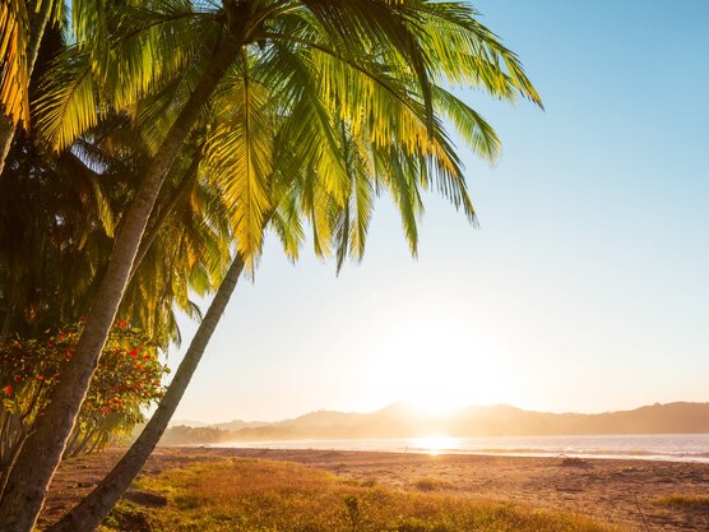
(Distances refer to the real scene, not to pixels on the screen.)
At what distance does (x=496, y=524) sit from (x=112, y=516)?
7.53 meters

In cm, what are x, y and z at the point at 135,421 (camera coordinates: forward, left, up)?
(1029, 466, -331)

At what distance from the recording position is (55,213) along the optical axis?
11032 millimetres

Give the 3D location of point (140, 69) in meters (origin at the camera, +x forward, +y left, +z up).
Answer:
(5.90, 2.61, 2.40)

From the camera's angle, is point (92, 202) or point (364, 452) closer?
point (92, 202)

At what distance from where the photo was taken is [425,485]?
2003 cm

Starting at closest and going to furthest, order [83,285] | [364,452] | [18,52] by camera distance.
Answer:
[18,52] → [83,285] → [364,452]

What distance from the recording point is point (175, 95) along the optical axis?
286 inches

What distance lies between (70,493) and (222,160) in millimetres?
9862

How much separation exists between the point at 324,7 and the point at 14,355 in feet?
24.7

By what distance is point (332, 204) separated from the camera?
9.38 meters

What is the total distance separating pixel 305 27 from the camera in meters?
6.28

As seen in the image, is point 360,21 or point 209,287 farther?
point 209,287

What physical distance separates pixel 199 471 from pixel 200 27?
21897 mm

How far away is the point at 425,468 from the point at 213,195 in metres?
26.1

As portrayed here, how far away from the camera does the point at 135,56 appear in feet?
19.0

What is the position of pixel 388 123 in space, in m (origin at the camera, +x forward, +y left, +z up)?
(5.52, -0.39, 1.64)

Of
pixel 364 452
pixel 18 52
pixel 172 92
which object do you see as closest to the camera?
pixel 18 52

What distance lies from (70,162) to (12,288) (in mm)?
3685

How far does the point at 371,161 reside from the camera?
8.18m

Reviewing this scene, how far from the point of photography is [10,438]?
26849 millimetres

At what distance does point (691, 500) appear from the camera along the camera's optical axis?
14.7 metres

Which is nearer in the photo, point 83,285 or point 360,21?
point 360,21
